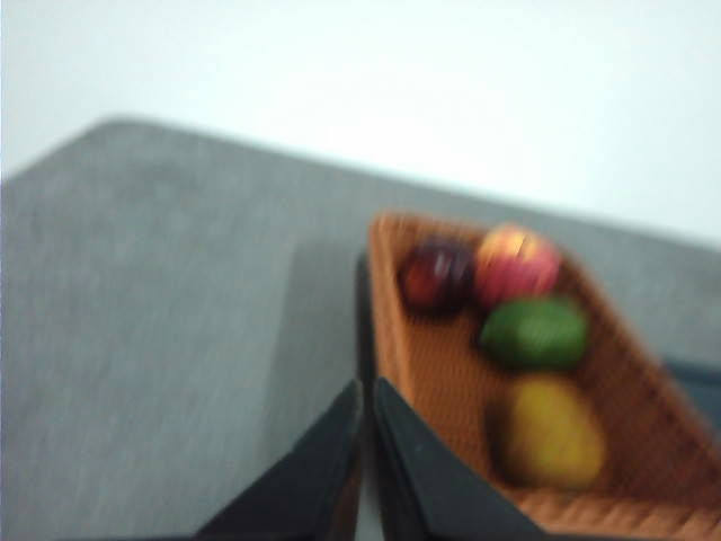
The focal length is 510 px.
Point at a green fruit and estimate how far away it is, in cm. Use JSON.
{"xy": [532, 331], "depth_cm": 36.2}
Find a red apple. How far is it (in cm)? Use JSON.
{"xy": [518, 265], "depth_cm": 40.4}
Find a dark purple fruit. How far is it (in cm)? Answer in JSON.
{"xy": [438, 276], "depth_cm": 39.4}
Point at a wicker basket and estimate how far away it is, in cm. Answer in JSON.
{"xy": [434, 378], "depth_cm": 36.3}
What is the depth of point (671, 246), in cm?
77.4
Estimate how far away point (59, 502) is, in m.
0.235
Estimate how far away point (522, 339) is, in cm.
36.2
